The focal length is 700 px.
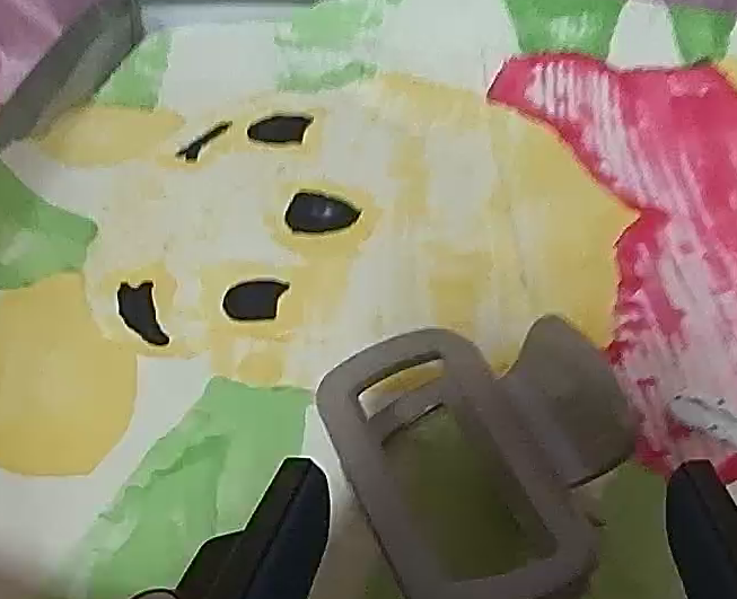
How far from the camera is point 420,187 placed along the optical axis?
0.23 metres

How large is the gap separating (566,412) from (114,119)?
0.20m

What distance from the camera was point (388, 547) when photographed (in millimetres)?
115

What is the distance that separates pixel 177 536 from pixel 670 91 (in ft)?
0.82

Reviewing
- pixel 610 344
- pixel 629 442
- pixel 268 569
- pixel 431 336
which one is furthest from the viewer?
pixel 610 344

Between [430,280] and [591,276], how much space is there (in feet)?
0.17

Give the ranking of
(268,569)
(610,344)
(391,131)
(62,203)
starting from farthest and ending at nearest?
1. (391,131)
2. (62,203)
3. (610,344)
4. (268,569)

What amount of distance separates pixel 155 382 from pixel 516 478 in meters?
0.10

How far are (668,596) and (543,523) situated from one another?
0.162 feet

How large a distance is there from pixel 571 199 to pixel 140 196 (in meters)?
0.14

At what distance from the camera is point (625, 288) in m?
0.20

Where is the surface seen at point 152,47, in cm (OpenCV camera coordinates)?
(-9.2, -10.2, 26.4)

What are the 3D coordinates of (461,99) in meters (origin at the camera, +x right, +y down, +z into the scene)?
(0.034, -0.076, 0.257)

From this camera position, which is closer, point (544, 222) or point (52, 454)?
point (52, 454)

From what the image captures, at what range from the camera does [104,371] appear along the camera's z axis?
17.0cm

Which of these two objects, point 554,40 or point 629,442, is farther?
point 554,40

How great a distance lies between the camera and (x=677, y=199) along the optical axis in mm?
233

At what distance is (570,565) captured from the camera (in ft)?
0.36

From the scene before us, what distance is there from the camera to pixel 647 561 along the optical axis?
14.2 centimetres

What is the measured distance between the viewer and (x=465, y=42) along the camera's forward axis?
267 mm

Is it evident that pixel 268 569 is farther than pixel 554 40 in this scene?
No

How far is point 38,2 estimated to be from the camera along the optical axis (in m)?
0.61

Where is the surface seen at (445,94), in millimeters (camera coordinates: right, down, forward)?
(28, -79, 258)
